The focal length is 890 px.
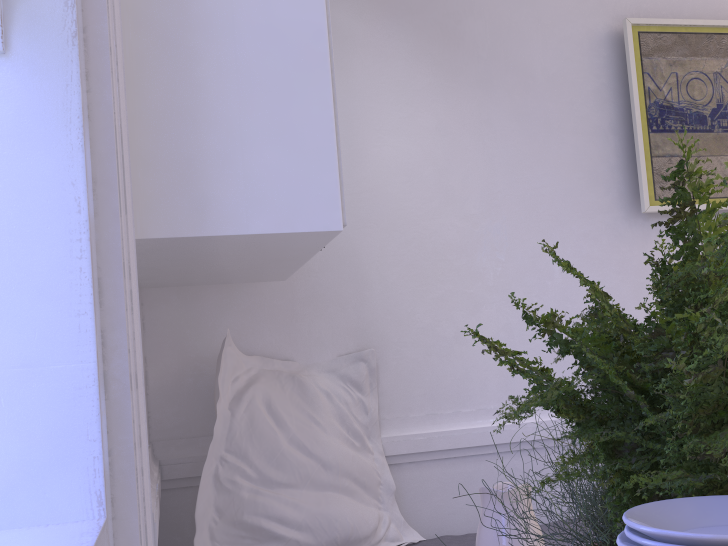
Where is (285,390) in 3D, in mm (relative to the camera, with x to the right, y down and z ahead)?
(-214, 321, 2418)

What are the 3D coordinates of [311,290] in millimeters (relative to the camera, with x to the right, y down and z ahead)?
(-152, 51, 2579)

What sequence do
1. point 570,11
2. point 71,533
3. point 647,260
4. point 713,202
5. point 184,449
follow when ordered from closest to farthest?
point 713,202, point 647,260, point 71,533, point 184,449, point 570,11

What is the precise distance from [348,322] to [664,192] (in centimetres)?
110

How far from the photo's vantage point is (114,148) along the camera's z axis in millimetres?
1367

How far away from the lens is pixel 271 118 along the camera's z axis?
5.39ft

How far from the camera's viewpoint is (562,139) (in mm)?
2811

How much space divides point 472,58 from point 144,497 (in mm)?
1851

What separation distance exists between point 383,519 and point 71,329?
1.43 metres

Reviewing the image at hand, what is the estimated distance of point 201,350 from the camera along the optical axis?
249 centimetres

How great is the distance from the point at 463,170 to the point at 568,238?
1.31 ft

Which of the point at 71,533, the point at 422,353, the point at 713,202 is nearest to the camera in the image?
the point at 713,202

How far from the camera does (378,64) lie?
107 inches

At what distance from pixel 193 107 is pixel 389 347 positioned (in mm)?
1183

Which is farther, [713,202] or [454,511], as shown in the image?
[454,511]

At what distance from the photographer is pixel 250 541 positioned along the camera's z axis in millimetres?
2164

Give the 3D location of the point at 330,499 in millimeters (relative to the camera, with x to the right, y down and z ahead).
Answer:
(-87, 588, 2285)

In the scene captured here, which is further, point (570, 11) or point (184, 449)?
point (570, 11)

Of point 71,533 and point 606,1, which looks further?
point 606,1

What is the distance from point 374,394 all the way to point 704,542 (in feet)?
6.89

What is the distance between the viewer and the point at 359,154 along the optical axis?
2.66 meters

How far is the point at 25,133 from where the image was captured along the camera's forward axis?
1.24 meters

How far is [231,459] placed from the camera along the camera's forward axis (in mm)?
2234
